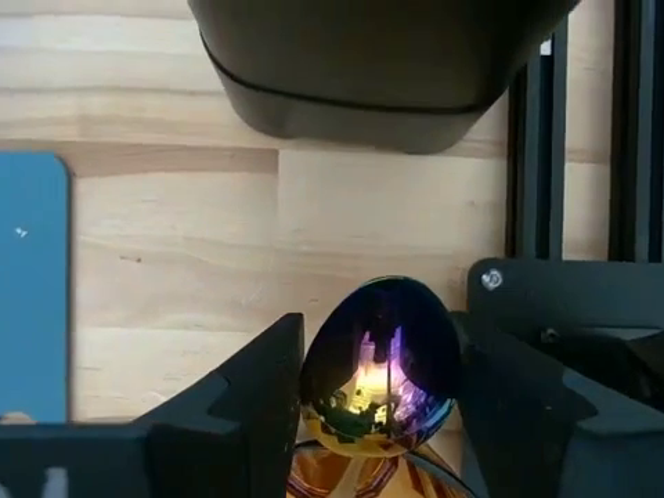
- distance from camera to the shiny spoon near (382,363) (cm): 9
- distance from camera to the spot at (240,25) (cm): 14
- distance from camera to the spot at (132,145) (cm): 23
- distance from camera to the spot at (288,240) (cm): 23
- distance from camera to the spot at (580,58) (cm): 23
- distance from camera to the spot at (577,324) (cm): 20
